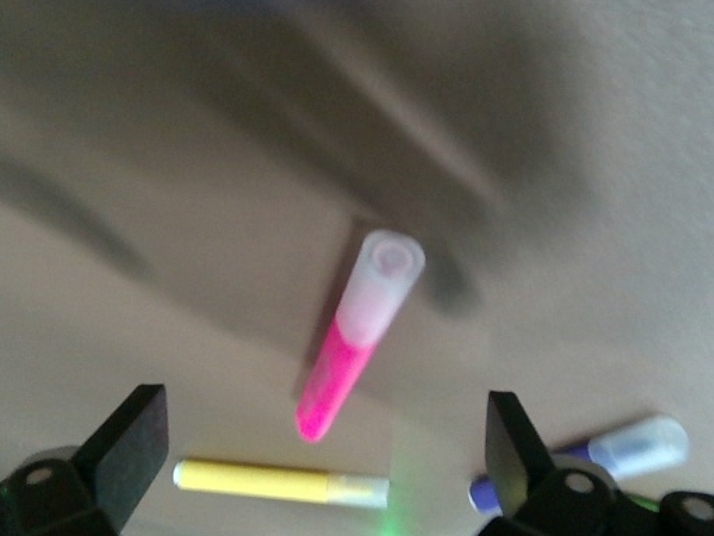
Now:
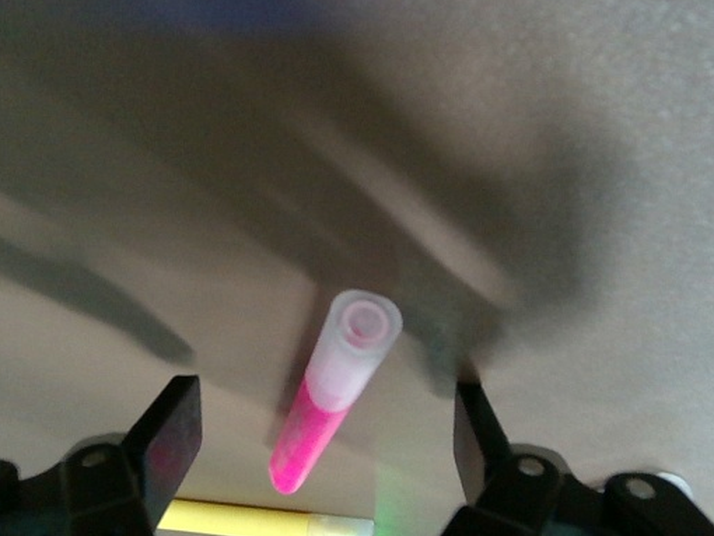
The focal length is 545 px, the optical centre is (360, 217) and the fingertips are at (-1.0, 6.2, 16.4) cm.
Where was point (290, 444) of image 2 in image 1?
[318, 384]
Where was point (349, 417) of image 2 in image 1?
[370, 363]
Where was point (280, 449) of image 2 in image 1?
[307, 392]
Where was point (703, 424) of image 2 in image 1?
[695, 365]
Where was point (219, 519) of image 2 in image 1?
[241, 478]
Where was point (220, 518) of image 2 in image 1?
[242, 477]
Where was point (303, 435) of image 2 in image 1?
[328, 378]
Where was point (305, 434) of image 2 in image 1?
[331, 377]
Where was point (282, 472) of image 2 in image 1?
[307, 417]
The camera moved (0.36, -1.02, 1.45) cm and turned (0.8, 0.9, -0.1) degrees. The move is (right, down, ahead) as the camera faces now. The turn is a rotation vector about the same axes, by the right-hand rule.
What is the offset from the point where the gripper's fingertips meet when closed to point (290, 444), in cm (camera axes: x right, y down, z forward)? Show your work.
Match in image 1: (318, 384)
Lens distortion: small
Corrected for the turn = (318, 384) rotated by (-0.8, -0.9, 0.1) degrees = (309, 393)
Parallax in y = 393 − 444 = -51 px
Pixels from centre = 393 − 217 = 176 px
Depth = (focal length × move down − pixels from centre × move ahead) ÷ parallax = (545 × (-1.02) − 176 × 1.45) ÷ (-51) = (-555.9 − 255.2) ÷ (-51) = -811.1 ÷ (-51) = 15.9 cm
Right of the camera = (x − centre x) × depth ÷ focal length = (290 − 360) × 15.9 ÷ 545 = -2.0 cm
Down from the camera = (y − centre y) × depth ÷ focal length = (444 − 217) × 15.9 ÷ 545 = 6.6 cm
From the fingertips = (right, down, depth) − fingertips = (-2.0, 6.6, 15.9) − (-1.0, 6.2, 16.4) = (-1.0, 0.4, -0.5) cm
Between the fingers? yes
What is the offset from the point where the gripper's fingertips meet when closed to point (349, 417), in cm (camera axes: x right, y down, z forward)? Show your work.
Match in image 1: (370, 363)
Lens distortion: small
Corrected for the turn = (370, 363) rotated by (-0.8, -0.9, 0.1) degrees = (361, 371)
Parallax in y = 371 − 417 = -46 px
Pixels from centre = 371 − 217 = 154 px
Depth = (focal length × move down − pixels from centre × move ahead) ÷ parallax = (545 × (-1.02) − 154 × 1.45) ÷ (-46) = (-555.9 − 223.3) ÷ (-46) = -779.2 ÷ (-46) = 16.9 cm
Right of the camera = (x − centre x) × depth ÷ focal length = (349 − 360) × 16.9 ÷ 545 = -0.3 cm
Down from the camera = (y − centre y) × depth ÷ focal length = (417 − 217) × 16.9 ÷ 545 = 6.2 cm
From the fingertips = (right, down, depth) − fingertips = (-0.3, 6.2, 16.9) − (-1.0, 6.2, 16.4) = (0.7, 0.0, 0.5) cm
Between the fingers? yes
